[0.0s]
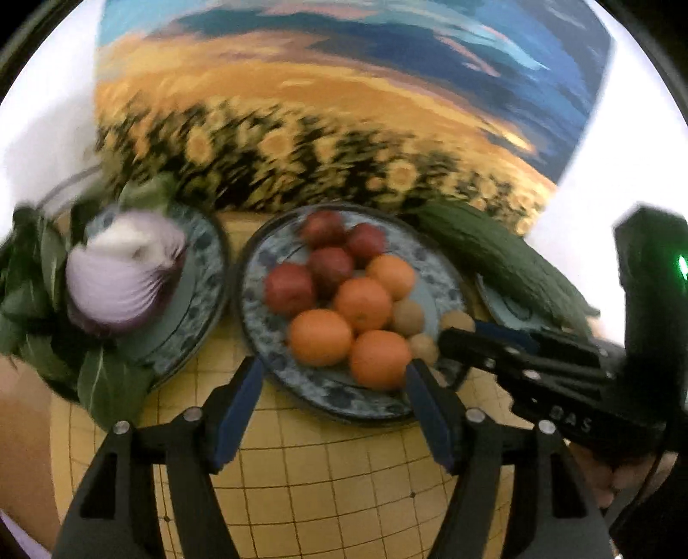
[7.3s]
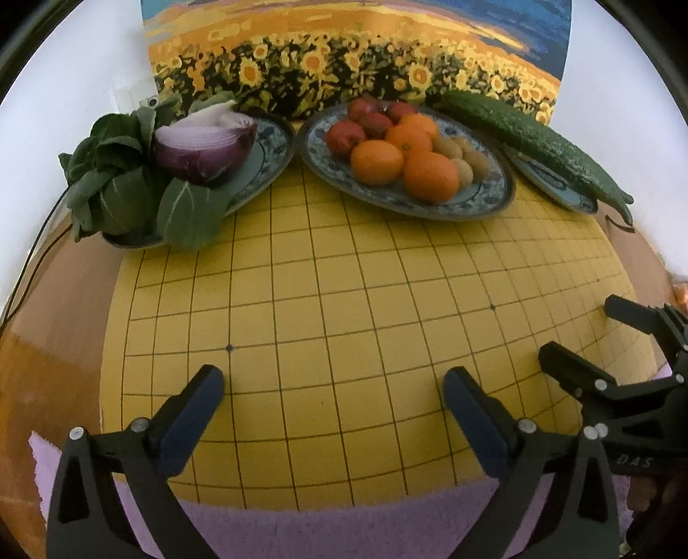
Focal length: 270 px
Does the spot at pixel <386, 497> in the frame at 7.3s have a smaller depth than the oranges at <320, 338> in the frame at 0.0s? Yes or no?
yes
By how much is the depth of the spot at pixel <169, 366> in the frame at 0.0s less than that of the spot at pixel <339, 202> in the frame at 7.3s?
50 mm
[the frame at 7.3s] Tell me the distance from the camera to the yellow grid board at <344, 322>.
approx. 127 mm
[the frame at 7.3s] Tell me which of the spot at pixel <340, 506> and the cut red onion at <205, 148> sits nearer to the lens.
the spot at pixel <340, 506>
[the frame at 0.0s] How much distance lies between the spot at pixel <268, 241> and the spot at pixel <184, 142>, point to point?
approx. 111 mm
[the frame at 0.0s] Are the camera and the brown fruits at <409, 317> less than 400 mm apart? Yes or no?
yes
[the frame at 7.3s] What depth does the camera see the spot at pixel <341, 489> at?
approx. 90 mm
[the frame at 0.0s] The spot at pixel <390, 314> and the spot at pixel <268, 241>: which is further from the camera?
the spot at pixel <268, 241>
